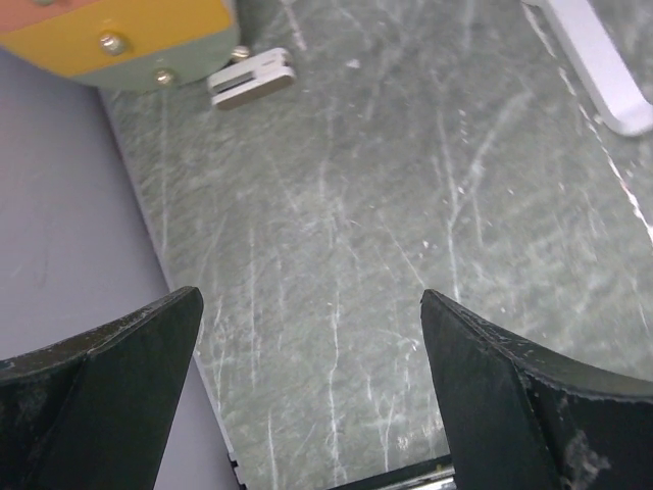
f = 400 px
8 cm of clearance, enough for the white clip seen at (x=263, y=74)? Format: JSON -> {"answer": true}
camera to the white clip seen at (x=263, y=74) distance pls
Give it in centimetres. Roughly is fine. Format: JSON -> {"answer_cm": 46}
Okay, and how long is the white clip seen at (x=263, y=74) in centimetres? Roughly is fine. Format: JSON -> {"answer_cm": 10}
